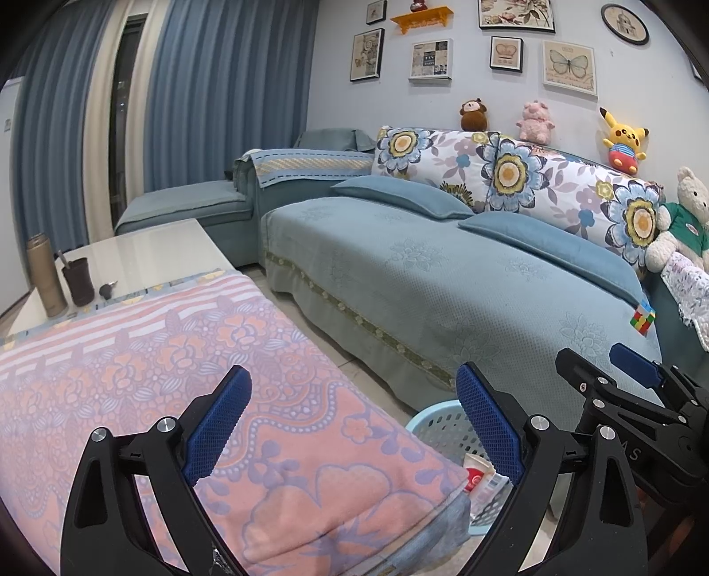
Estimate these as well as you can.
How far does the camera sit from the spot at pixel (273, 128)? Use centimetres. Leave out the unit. 208.1
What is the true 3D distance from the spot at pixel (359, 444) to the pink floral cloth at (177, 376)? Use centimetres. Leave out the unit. 24.0
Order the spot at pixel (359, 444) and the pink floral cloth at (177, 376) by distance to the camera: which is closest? spot at pixel (359, 444)
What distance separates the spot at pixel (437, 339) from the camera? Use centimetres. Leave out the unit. 59.1
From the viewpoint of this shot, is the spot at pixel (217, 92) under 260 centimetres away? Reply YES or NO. YES.
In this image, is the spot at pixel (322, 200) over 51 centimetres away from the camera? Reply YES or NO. YES.
